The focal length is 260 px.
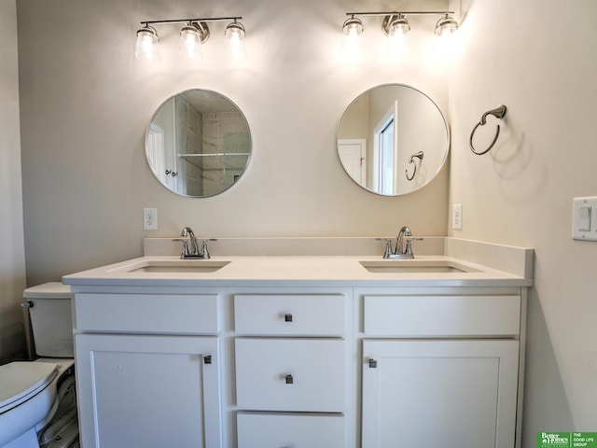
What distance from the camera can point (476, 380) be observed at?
0.88 meters

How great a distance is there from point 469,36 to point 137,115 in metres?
1.71

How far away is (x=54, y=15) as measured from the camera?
143 centimetres

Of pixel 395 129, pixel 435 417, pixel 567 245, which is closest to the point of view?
pixel 567 245

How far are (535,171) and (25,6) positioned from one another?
2.57m

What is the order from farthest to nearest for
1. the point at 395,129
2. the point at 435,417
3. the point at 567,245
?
1. the point at 395,129
2. the point at 435,417
3. the point at 567,245

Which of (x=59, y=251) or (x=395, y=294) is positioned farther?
(x=59, y=251)

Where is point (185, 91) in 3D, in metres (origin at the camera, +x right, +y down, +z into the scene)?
(-0.62, -0.72, 1.41)

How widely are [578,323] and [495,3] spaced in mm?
1181

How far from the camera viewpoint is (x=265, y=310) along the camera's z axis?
897mm

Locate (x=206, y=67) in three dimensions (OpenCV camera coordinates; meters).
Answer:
(-0.50, -0.85, 1.41)

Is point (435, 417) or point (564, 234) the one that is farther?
point (435, 417)

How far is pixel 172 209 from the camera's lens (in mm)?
1437

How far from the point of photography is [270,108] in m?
1.40

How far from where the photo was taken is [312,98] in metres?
1.38

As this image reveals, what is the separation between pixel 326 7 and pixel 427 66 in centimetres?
62

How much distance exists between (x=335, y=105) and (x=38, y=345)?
1935 millimetres

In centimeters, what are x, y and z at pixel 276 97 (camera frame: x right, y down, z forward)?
(-12, -68, 139)

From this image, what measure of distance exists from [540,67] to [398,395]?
45.8 inches

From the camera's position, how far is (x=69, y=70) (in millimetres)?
1435

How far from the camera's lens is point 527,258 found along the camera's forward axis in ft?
2.82

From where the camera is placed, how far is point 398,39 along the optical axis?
134 centimetres

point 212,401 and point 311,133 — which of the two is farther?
point 311,133
